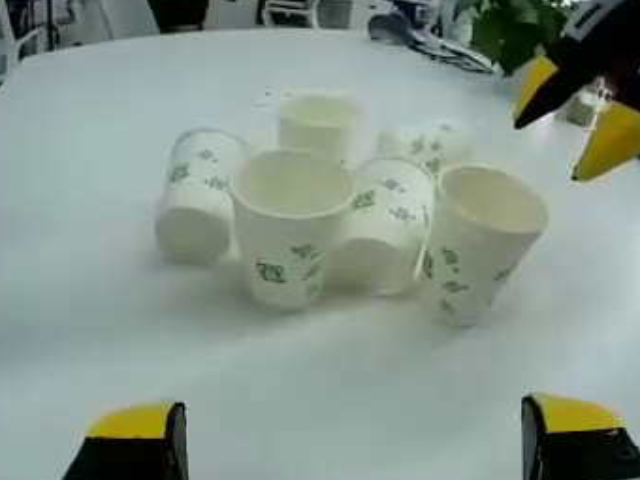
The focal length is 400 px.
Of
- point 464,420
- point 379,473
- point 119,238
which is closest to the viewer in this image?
point 379,473

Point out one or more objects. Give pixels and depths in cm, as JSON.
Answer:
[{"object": "white table", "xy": [23, 258], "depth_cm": 25.3}, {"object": "paper cups", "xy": [336, 211], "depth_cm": 20.5}]

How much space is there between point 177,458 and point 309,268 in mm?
151

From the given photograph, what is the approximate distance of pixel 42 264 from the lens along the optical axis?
25.2 cm

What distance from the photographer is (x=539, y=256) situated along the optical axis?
32.3cm

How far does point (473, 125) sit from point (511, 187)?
38.2 cm

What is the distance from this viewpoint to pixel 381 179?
0.276m

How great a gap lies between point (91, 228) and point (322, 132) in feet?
0.678

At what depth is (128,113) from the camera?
47.7 cm

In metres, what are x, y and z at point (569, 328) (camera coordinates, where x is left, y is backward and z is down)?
(-0.189, -0.255, 0.071)

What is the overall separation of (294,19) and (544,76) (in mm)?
2672

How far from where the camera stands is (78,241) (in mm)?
278

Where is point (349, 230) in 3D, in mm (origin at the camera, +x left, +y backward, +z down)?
(-18, -249, -6)

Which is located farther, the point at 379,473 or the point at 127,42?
the point at 127,42

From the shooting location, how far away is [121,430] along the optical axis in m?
0.086

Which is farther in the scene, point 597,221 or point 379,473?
point 597,221

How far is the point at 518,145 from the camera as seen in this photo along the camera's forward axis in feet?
1.745

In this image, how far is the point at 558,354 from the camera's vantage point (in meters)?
0.236
